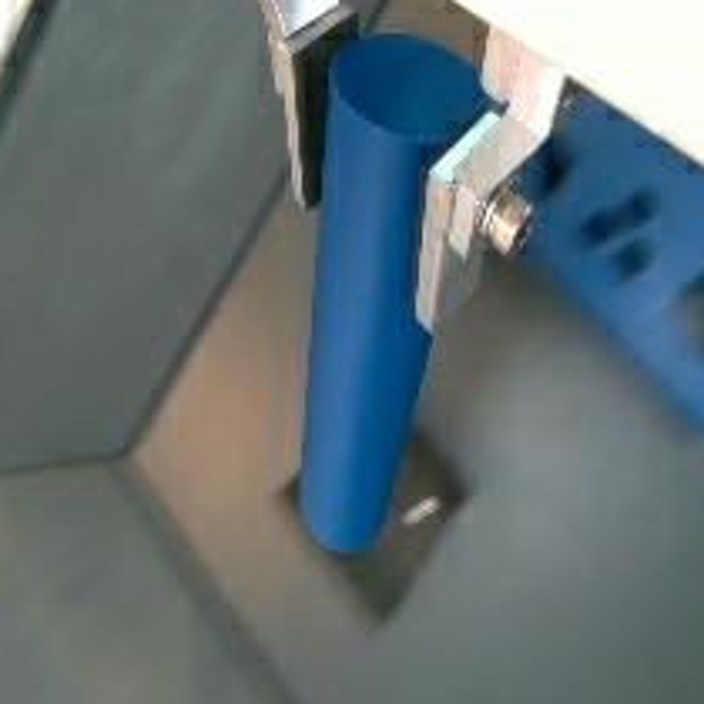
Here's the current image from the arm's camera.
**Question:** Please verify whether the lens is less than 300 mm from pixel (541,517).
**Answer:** no

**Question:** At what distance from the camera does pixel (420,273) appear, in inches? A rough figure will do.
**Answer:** around 5 in

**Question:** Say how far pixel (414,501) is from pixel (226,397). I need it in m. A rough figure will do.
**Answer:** around 0.20 m

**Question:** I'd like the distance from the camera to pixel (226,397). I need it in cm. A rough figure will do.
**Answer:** around 51 cm

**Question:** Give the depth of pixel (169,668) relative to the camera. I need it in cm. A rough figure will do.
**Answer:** around 47 cm

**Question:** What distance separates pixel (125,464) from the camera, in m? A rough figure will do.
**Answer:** around 0.54 m

